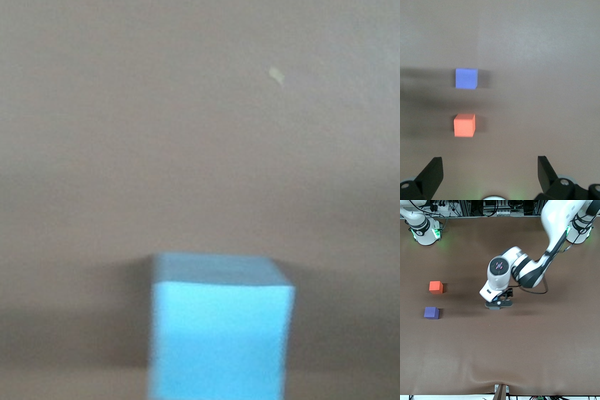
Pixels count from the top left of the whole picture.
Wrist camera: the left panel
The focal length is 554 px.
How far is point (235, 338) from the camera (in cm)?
25.2
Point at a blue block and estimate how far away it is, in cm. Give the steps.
Pixel: (219, 348)
Opposite edges: (151, 328), (288, 333)
Apparent span = sqrt((288 - 151)^2 + (333 - 328)^2) = 137 px
True span: about 6.3 cm
Depth = focal length * true span / apparent span = 554 * 6.3 / 137 = 25.5 cm
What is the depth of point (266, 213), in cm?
30.1
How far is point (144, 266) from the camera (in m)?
0.306
